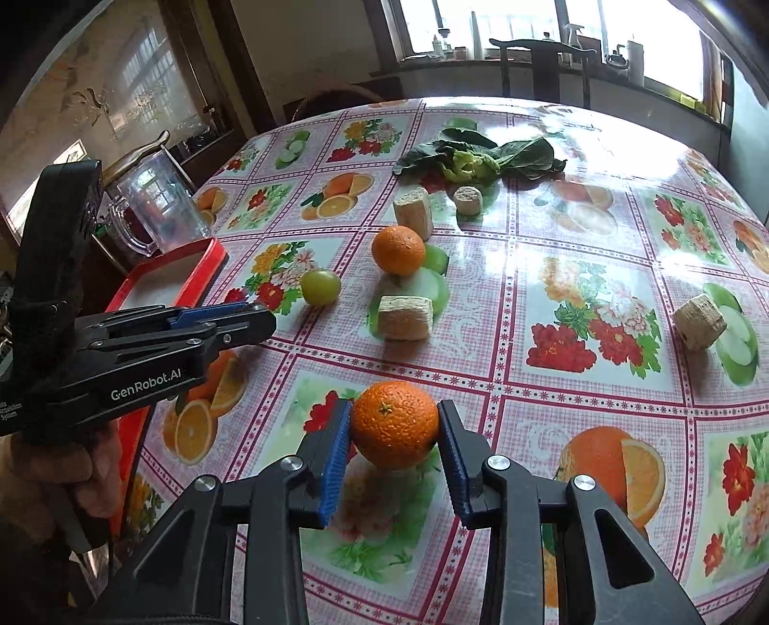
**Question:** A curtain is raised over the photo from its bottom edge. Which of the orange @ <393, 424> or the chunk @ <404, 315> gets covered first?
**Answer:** the orange

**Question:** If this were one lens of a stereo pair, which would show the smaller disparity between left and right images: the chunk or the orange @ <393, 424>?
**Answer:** the chunk

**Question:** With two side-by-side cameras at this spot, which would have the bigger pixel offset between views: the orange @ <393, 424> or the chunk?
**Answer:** the orange

